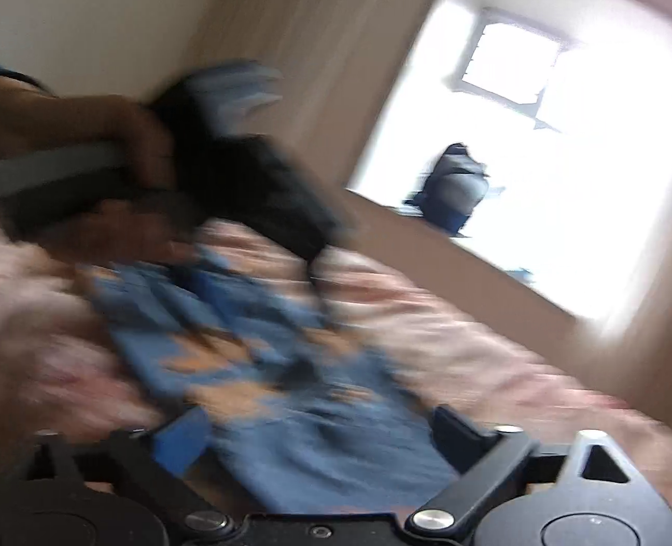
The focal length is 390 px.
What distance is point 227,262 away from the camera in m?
0.431

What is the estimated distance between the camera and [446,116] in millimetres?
2360

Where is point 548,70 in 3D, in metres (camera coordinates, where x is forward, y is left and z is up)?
(2.049, -1.411, 1.389)

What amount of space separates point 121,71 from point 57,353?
7.688 ft

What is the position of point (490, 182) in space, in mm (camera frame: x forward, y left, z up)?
(1763, -751, 455)

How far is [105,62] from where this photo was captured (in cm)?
171.4

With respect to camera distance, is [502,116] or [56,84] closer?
[56,84]

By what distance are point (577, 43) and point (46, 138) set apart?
9.654 ft

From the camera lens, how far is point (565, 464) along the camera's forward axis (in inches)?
2.75

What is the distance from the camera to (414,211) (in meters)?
1.894

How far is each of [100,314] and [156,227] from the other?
0.120 m

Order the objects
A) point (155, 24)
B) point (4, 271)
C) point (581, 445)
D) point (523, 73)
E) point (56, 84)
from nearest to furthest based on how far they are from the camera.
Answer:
point (581, 445) → point (4, 271) → point (56, 84) → point (155, 24) → point (523, 73)

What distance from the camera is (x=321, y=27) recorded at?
5.697 ft

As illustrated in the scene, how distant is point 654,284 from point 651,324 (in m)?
0.161

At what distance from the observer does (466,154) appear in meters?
1.802

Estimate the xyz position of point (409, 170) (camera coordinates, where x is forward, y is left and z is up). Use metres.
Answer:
(2.090, -0.407, 0.574)

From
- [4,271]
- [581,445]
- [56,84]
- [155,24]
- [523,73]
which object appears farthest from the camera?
[523,73]

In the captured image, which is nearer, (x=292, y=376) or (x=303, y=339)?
(x=292, y=376)

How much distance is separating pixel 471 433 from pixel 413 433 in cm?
19.3

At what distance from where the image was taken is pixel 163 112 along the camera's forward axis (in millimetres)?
177

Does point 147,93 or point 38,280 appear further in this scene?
point 147,93

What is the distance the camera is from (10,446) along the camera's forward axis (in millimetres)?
147

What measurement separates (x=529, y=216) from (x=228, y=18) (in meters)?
2.218
